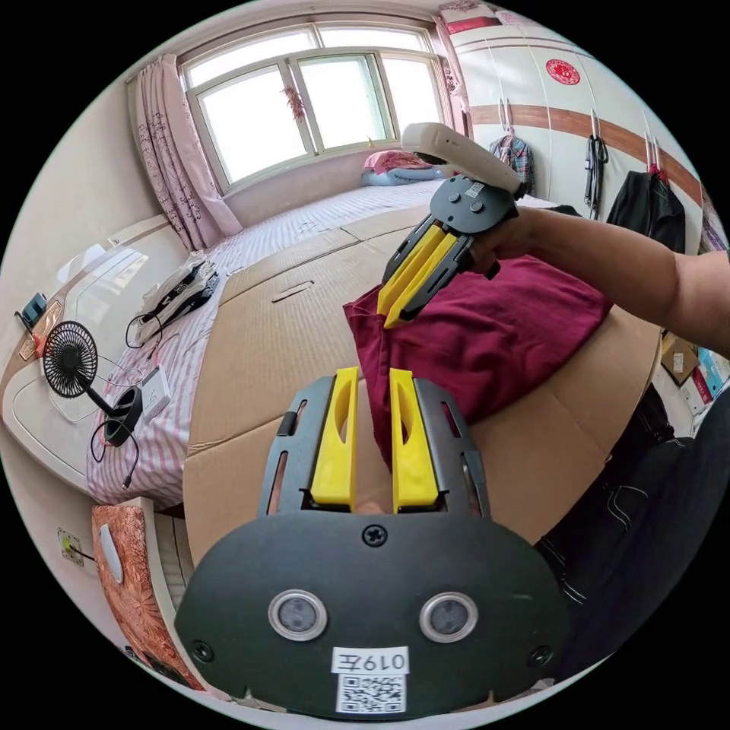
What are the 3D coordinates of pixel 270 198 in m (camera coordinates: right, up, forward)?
(-1.481, 2.609, 2.410)

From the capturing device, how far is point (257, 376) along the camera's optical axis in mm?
500

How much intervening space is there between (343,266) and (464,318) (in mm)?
545

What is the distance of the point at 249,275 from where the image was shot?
1.032 metres

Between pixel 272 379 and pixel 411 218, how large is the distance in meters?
1.198

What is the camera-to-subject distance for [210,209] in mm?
1992

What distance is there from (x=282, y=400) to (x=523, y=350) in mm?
515

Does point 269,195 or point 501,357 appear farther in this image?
point 269,195

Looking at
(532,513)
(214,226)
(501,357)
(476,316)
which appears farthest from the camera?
(214,226)

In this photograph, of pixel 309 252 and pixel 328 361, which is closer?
pixel 328 361

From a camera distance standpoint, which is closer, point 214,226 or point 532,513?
point 532,513

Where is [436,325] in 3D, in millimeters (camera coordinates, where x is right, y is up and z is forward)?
(149, 98, 450)

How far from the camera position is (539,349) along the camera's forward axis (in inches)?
14.34

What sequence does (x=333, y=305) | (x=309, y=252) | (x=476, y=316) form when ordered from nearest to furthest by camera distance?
(x=476, y=316), (x=333, y=305), (x=309, y=252)

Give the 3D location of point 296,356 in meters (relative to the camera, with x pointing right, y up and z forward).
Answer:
(-0.175, 0.036, 0.510)

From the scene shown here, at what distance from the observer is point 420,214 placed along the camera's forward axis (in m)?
1.118

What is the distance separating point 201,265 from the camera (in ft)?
3.439

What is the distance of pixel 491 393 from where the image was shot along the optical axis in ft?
1.092

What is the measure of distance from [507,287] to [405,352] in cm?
38.3

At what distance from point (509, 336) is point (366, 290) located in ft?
1.387

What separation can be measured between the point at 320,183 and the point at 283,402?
144.66 inches

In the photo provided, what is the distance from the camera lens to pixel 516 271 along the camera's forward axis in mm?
538

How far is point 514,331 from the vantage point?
40.3 centimetres
